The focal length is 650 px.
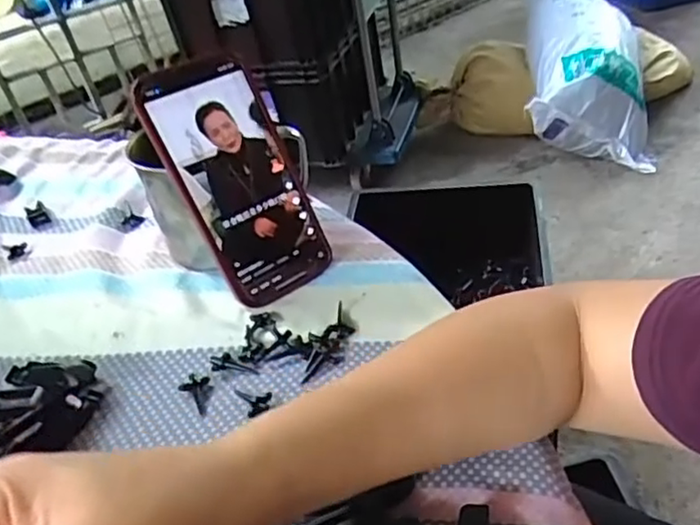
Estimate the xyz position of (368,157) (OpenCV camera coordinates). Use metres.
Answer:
(0.065, -0.327, 2.069)

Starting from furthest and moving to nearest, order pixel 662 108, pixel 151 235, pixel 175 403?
pixel 662 108 > pixel 151 235 > pixel 175 403

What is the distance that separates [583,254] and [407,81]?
0.977m

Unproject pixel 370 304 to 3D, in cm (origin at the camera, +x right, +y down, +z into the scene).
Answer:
(1.6, 2.9, 44.8)

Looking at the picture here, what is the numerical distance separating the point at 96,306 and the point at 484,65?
1.942 meters

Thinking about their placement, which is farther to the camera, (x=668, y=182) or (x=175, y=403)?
(x=668, y=182)

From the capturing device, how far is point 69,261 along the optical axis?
1.811ft

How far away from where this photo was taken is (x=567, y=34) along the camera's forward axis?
2125mm

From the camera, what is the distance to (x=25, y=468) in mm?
230

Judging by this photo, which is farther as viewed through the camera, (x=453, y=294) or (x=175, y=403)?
(x=453, y=294)

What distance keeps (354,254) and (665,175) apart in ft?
5.740

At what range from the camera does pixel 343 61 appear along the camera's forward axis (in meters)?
1.993

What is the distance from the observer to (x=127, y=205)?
1.946 ft

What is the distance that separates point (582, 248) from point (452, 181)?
1.895 feet

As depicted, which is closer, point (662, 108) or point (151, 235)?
point (151, 235)

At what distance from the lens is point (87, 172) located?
665mm

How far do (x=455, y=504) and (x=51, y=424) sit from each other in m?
0.237

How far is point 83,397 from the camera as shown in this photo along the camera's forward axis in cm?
41.8

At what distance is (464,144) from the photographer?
2300mm

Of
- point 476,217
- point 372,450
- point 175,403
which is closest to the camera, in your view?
point 372,450

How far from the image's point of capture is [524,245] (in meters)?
1.479

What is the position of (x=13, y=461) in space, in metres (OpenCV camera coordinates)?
(-0.109, 0.066, 0.232)

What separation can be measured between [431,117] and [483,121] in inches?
8.37
